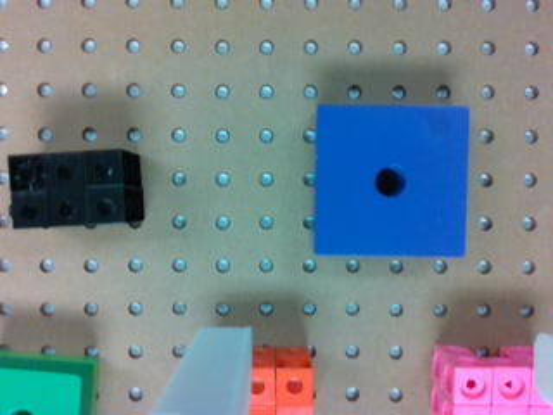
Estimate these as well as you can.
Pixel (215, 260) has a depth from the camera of 31 cm.
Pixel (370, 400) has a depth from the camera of 31 cm.
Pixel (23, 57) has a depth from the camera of 31 cm.
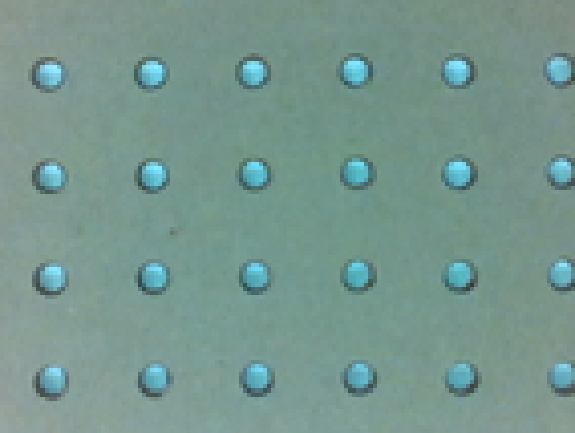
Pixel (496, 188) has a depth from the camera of 31 cm.
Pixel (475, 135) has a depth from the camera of 31 cm.
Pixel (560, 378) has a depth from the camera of 31 cm.
